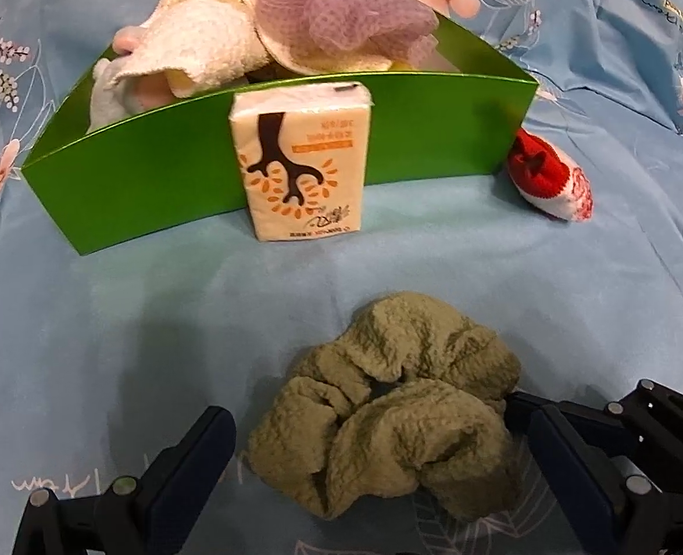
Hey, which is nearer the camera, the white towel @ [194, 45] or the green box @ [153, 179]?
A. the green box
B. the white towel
B
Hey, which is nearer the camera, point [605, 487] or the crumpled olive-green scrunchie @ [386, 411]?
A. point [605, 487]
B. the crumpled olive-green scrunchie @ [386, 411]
A
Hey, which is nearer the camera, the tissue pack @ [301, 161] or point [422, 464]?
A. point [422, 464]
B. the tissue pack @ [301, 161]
A
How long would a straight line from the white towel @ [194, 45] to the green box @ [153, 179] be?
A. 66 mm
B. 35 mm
A
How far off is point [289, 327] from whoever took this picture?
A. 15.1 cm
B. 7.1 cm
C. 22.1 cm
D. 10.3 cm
A
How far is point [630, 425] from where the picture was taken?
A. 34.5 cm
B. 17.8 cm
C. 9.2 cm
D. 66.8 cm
C
